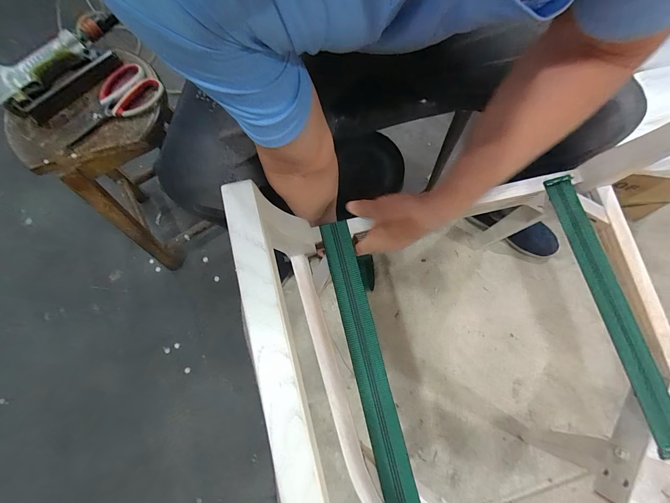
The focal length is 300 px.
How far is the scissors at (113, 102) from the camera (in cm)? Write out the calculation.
Edges: (66, 144), (161, 98)
Actual size across the line of sight ≈ 18.3 cm
Size in the image = sqrt((161 - 66)^2 + (144 - 98)^2) = 106 px
Depth = focal length * actual size / size in the image = 300 * 18.3 / 106 = 51.8 cm
